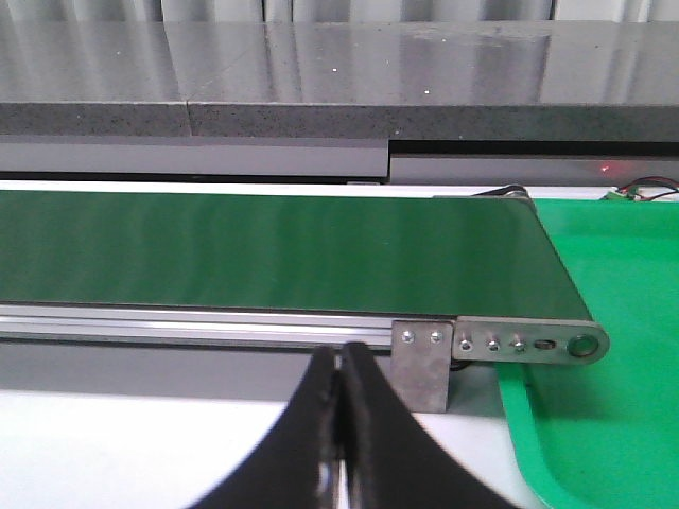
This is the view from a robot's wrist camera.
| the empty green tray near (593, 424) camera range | 30.0 cm |
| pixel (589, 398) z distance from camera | 31.7 cm |
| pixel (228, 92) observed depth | 60.4 cm |
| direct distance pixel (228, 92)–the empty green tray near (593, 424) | 49.6 cm |
